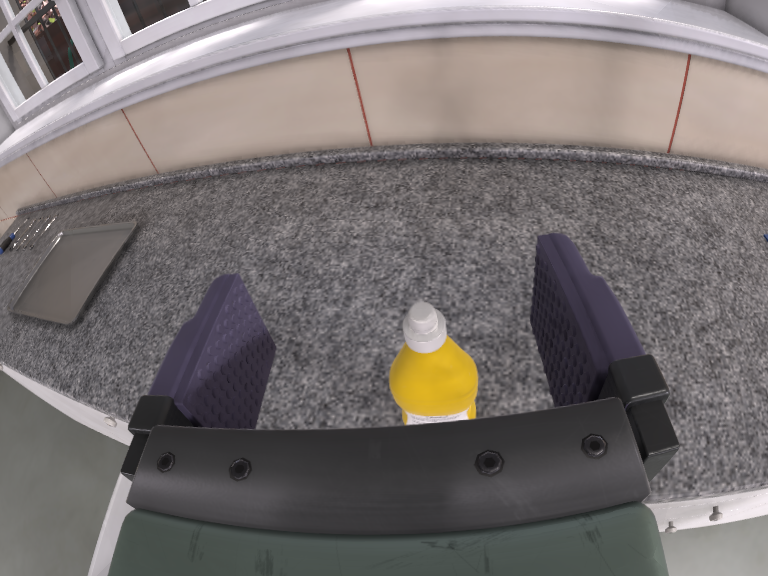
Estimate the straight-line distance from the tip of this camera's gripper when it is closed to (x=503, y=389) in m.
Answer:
0.363

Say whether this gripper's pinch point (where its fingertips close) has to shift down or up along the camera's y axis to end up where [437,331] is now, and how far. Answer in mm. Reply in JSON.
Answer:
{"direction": "down", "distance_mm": 26}

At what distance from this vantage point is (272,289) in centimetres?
61.8

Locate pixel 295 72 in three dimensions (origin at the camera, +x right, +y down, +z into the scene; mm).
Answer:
(-173, -421, 688)

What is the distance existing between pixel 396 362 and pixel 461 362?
0.174ft

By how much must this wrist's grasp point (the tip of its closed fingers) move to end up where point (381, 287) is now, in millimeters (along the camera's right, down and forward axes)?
(-6, -4, 448)

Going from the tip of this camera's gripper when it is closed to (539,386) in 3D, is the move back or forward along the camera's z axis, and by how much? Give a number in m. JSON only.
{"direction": "forward", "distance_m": 0.307}

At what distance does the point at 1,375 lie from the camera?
6.417 feet

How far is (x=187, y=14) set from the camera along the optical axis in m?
0.760

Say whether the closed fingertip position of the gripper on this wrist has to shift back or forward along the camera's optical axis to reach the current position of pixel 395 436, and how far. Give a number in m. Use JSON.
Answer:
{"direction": "back", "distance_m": 0.067}

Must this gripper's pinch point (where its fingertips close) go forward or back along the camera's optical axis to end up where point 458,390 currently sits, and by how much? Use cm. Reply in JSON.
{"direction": "forward", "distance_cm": 18.1}

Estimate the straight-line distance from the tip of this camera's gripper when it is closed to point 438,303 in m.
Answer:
0.418

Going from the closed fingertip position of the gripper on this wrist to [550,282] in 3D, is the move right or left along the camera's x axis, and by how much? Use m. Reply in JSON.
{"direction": "right", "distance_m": 0.044}

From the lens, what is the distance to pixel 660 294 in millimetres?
477

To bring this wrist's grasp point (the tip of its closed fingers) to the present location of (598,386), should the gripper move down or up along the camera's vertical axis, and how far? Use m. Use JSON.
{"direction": "down", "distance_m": 0.018}

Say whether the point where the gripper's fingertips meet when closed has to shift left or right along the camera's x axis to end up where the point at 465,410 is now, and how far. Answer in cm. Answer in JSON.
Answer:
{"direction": "right", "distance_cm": 7.3}

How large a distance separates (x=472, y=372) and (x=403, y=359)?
6.2cm

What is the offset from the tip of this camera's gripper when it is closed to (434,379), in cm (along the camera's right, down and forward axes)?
(3.7, 6.8, 17.2)

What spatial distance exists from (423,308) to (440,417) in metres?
0.142

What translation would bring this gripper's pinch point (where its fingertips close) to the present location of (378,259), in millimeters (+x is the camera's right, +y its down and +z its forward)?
(-11, -48, 485)
